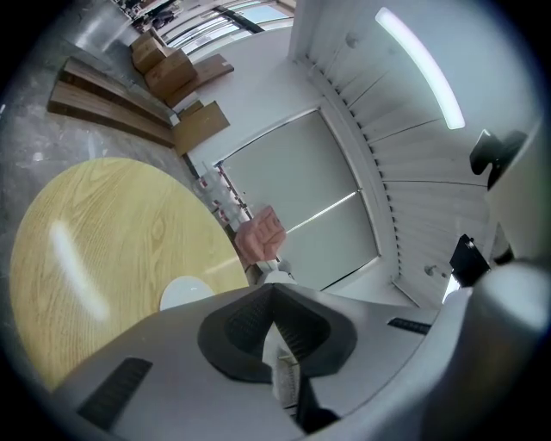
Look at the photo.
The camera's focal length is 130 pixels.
Operator: How far is the spot at pixel (348, 272) from the plate at pixel (185, 294)? Say it as you would aloud.
Robot: two hundred ninety-three centimetres
Operator: Estimate depth: the spot at pixel (312, 173). Say it as you would aloud.
Robot: one hundred ninety-six centimetres
Operator: Tell me the distance between the spot at pixel (164, 212) and the spot at pixel (338, 222). Say it as you would aloud.
Robot: two hundred thirty-six centimetres
